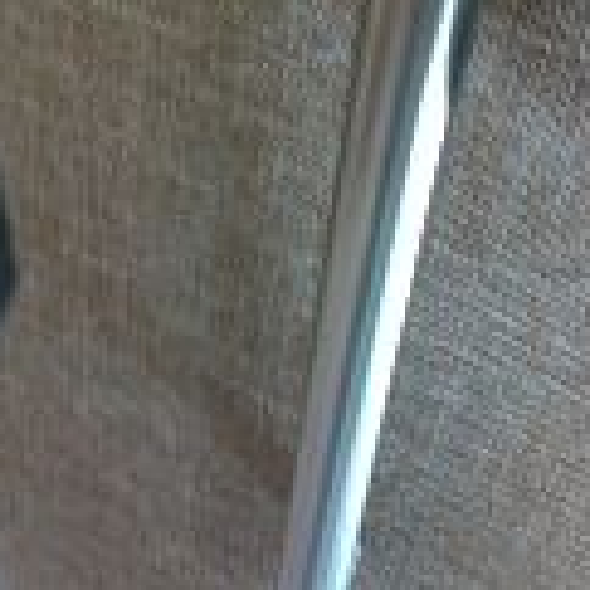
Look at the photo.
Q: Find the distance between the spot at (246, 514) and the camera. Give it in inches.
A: 5.5 in
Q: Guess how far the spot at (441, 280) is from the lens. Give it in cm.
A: 10.0 cm
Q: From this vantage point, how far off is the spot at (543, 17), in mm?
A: 81 mm
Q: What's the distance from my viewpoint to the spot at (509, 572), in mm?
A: 119 mm
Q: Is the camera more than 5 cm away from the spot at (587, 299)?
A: yes
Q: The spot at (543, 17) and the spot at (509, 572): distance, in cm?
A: 7.9 cm
